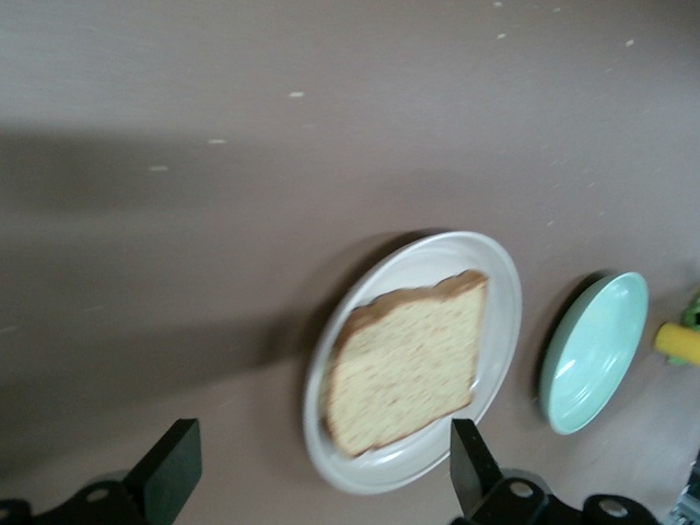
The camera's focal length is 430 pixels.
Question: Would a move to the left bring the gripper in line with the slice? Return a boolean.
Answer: false

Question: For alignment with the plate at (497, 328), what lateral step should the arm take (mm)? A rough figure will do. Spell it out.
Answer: right one hundred thirty millimetres

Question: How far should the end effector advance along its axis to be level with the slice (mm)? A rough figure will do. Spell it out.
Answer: one hundred thirty-four millimetres

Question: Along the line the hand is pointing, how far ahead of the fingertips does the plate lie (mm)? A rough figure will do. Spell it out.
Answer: one hundred ninety-one millimetres

